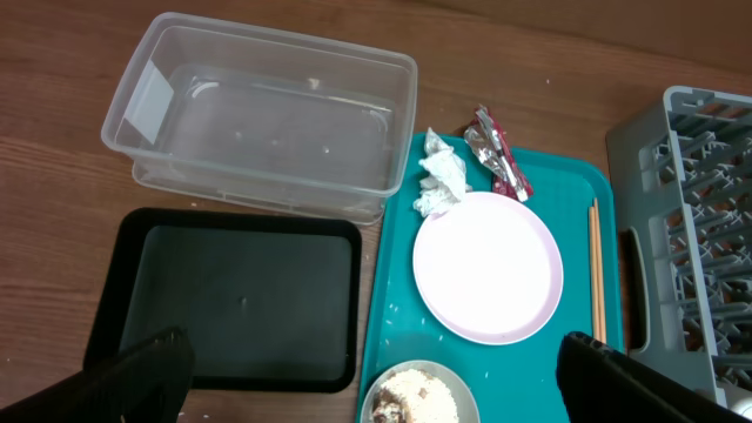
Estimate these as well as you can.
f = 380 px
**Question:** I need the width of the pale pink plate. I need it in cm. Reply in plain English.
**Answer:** Width-wise, the pale pink plate comes in at 18.3 cm.

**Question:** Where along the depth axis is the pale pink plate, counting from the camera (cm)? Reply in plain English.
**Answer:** The pale pink plate appears at a camera distance of 48.1 cm.

